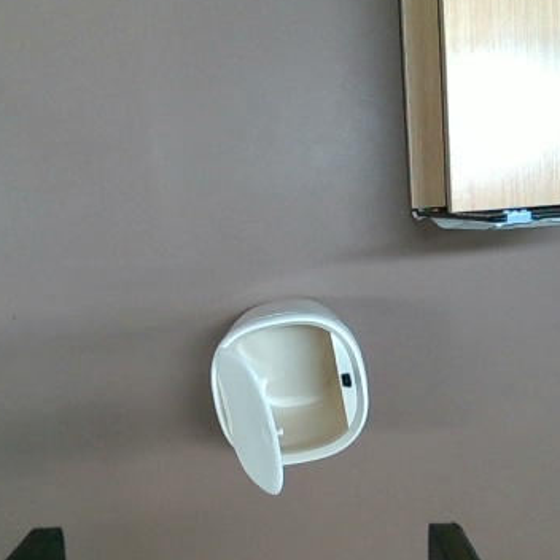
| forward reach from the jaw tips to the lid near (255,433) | 35.5 cm |
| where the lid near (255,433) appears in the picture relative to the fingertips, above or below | above |
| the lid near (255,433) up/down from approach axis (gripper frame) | down 9.9 cm |
